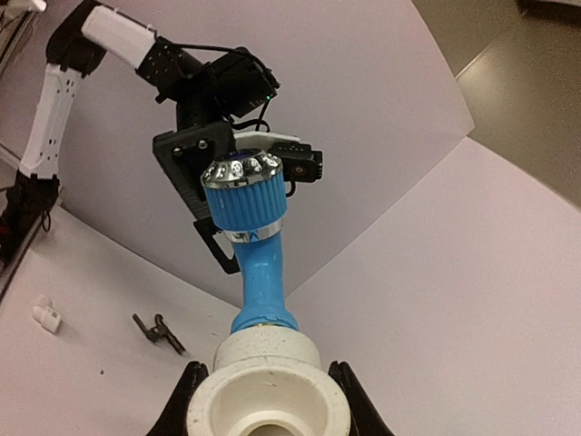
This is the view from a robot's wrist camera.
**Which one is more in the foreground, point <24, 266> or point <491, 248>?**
That would be point <24, 266>.

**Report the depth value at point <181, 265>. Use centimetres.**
Roughly 85.5 cm.

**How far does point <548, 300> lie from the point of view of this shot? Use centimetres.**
Somewhere near 49.3 cm.

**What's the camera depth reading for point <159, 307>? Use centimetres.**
Maybe 70.1 cm.

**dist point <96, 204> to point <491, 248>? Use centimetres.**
The distance is about 98.8 cm.

